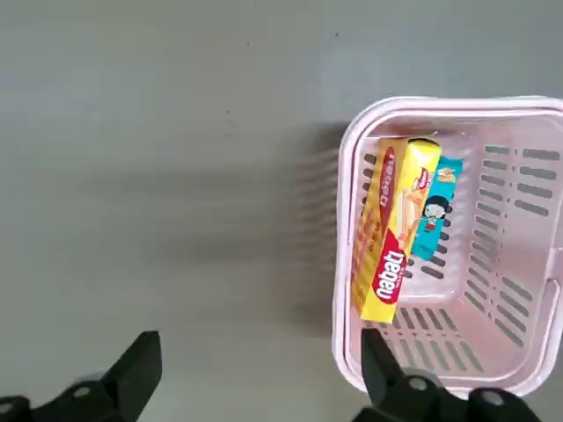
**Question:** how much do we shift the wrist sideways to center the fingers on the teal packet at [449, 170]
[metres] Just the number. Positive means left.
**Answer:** -0.199

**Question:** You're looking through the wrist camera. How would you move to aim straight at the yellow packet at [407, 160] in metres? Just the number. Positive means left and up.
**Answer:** [-0.129, +0.084]

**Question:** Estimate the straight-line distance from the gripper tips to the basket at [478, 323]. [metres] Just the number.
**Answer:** 0.349

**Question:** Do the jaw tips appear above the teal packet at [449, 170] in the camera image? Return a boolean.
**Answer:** False

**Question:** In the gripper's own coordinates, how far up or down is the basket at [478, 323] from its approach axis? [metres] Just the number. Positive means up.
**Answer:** -0.103

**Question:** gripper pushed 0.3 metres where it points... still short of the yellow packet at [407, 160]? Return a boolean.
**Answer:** False

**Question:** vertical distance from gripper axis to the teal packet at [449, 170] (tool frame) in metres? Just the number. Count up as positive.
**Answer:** +0.075

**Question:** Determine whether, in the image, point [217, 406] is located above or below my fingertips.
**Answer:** Below

